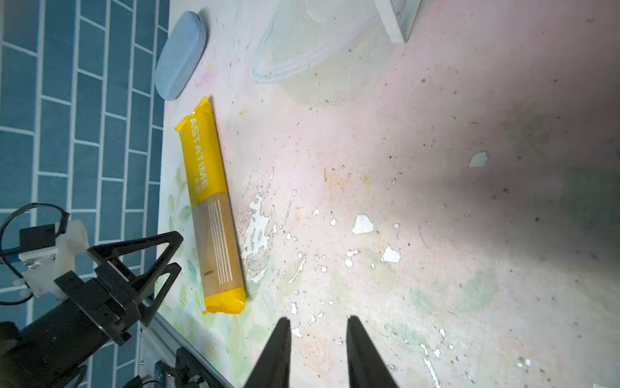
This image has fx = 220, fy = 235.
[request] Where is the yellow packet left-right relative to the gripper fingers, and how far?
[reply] Left by 14.8cm
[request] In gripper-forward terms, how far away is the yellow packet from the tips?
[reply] 21.9cm
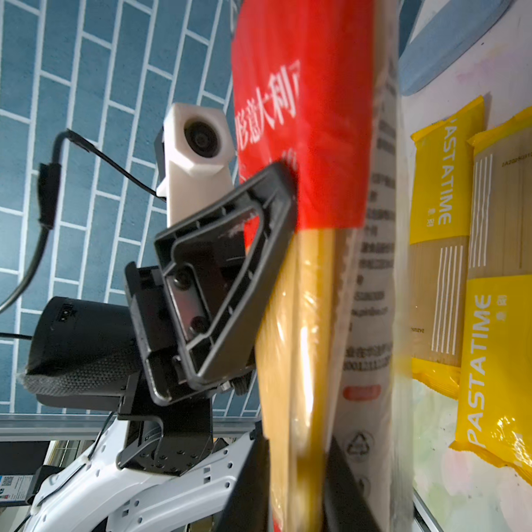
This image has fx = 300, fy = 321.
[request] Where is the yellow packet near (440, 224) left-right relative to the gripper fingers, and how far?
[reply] Right by 17.9cm
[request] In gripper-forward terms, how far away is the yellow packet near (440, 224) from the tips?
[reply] 27.5cm
